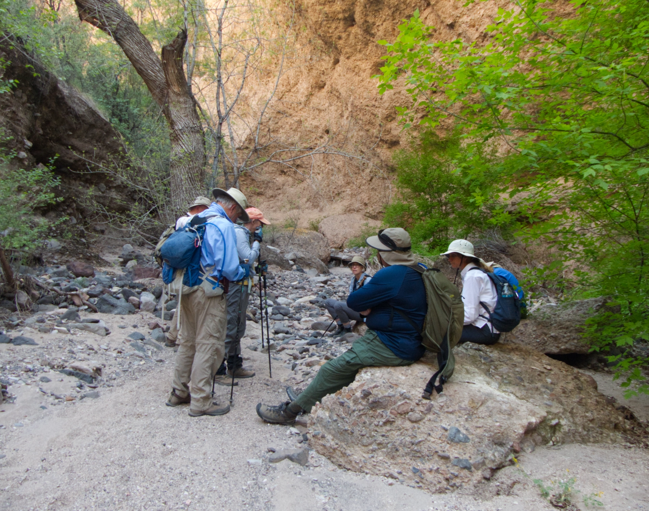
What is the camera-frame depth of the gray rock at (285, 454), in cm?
291.4
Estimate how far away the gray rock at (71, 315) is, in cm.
518.4
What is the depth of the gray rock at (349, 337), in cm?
608.2
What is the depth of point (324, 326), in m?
6.594
